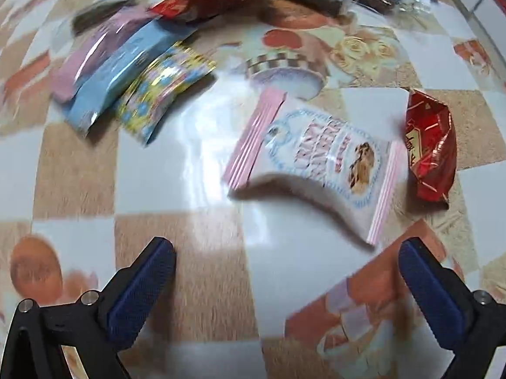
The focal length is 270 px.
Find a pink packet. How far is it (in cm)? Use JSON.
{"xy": [291, 142], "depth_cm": 11.7}
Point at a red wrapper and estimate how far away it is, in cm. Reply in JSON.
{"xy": [429, 132], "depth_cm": 12.3}
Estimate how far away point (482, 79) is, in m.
0.181
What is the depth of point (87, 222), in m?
0.108
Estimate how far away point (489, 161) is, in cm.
15.0
